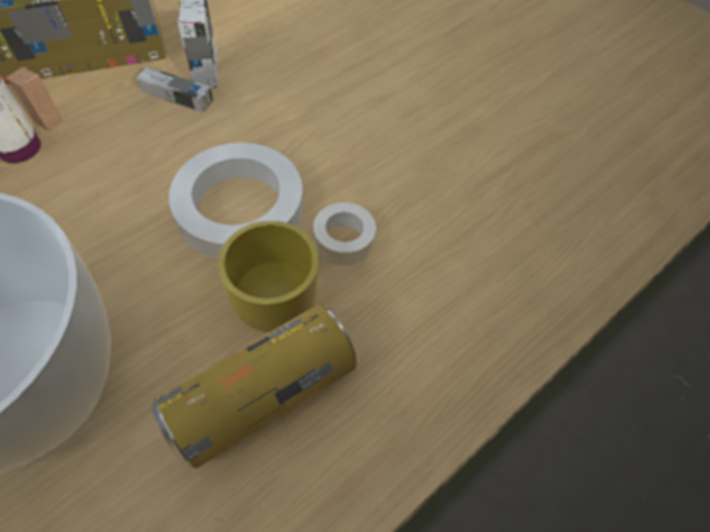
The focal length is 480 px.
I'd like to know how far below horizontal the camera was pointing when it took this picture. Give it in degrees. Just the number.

56

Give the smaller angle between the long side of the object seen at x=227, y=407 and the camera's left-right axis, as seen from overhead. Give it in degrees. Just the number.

36

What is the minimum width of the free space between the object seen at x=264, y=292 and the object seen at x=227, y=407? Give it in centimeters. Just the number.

0.6

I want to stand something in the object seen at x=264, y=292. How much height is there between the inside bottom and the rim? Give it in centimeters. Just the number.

4.6

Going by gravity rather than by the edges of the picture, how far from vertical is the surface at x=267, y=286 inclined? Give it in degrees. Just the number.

90

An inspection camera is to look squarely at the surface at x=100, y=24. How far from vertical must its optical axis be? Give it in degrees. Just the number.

90

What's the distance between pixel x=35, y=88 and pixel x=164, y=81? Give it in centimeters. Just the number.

11.9

